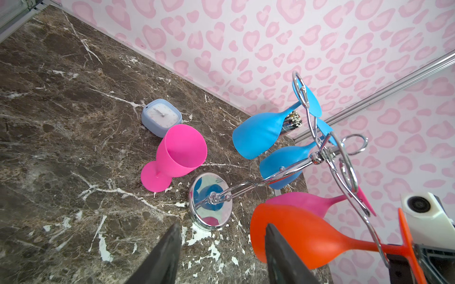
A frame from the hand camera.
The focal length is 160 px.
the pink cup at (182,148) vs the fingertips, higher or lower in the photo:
higher
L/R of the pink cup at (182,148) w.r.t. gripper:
left
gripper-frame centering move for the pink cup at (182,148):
left: 77 millimetres and down: 73 millimetres
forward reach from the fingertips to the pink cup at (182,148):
231 millimetres
